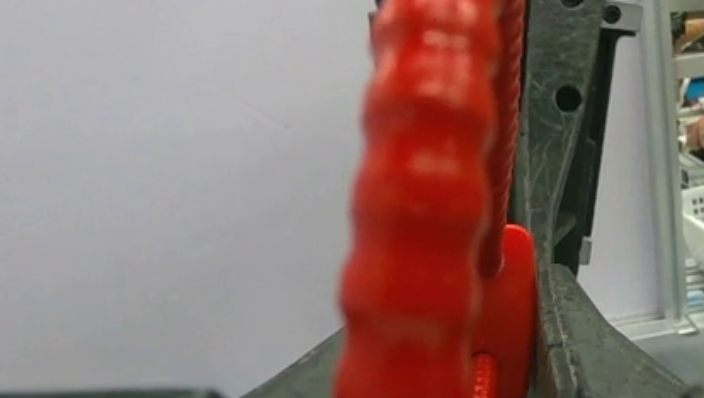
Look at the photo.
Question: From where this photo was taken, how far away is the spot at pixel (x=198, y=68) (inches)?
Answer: 33.4 in

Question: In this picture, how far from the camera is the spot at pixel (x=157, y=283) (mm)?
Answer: 919 mm

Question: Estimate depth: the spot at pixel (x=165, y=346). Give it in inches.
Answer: 36.9 in

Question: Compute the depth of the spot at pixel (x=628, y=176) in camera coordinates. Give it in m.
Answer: 0.834 m

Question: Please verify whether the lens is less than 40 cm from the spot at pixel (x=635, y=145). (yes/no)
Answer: no

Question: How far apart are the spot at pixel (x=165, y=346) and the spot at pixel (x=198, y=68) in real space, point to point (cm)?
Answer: 33.5 cm

